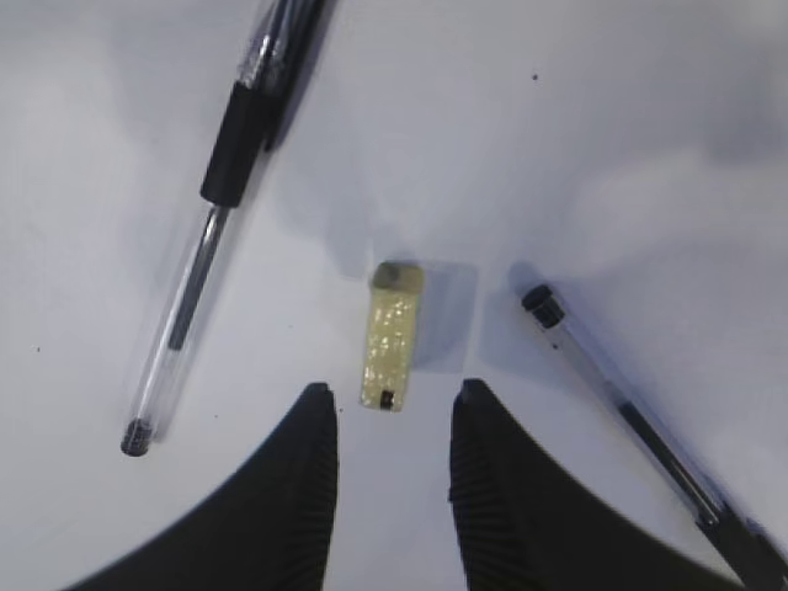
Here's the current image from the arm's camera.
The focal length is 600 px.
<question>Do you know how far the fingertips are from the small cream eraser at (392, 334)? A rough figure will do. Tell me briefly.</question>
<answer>It's 3 centimeters.</answer>
